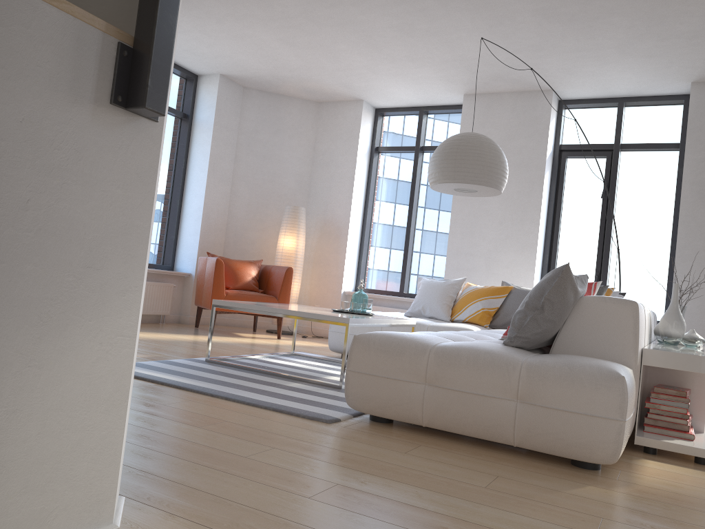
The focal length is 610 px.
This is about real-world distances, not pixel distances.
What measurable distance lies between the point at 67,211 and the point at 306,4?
4.66 metres

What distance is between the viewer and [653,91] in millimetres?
6303

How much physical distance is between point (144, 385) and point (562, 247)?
506 cm

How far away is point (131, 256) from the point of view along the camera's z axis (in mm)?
1211

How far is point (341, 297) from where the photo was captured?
7.55 metres

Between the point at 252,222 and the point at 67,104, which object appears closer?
the point at 67,104

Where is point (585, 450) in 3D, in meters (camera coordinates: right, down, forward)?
(0.92, 0.73, 2.42)

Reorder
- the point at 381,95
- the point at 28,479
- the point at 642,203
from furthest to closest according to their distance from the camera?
the point at 381,95
the point at 642,203
the point at 28,479

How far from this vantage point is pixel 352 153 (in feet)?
25.1

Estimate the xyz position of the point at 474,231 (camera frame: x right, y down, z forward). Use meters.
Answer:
(1.36, -0.37, 6.83)

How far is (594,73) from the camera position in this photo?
5.99 metres

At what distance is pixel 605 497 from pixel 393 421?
1.10 meters

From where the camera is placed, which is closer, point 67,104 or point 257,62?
point 67,104

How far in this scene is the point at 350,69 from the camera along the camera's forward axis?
6.64 metres

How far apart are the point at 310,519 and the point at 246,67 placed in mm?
6188

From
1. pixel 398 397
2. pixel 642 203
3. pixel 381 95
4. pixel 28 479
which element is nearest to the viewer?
pixel 28 479

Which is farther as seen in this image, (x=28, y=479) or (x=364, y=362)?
(x=364, y=362)

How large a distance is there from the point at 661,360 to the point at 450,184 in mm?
2023

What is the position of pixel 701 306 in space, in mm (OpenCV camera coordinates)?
(3278, 392, 5739)

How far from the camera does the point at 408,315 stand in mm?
5834

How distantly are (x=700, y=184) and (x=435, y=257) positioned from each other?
293cm

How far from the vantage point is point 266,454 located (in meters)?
2.19

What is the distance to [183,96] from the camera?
7419mm
